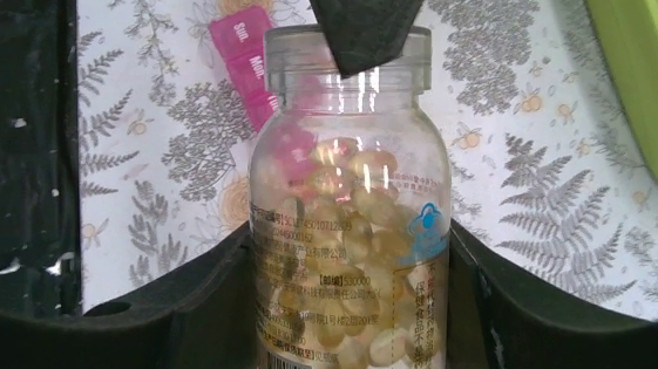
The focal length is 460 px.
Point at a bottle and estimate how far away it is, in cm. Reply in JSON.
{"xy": [351, 179], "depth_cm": 9.7}
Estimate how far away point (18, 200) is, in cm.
29.2
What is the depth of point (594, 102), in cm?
35.7
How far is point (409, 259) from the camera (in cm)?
10.1
